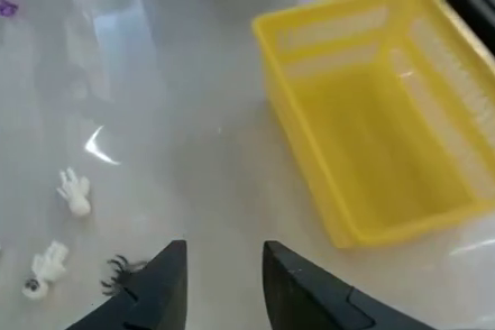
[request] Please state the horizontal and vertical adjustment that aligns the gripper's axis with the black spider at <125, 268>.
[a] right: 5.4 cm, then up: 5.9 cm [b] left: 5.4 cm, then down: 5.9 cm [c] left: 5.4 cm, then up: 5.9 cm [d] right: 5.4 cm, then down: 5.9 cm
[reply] [b] left: 5.4 cm, then down: 5.9 cm
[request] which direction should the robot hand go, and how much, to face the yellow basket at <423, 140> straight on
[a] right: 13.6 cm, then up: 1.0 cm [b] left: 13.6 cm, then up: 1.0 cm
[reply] [a] right: 13.6 cm, then up: 1.0 cm
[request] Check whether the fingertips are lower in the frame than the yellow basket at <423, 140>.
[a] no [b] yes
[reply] [b] yes
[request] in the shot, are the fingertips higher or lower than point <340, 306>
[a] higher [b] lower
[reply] [a] higher
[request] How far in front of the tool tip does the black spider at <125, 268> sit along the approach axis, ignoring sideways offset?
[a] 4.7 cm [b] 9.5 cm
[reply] [b] 9.5 cm
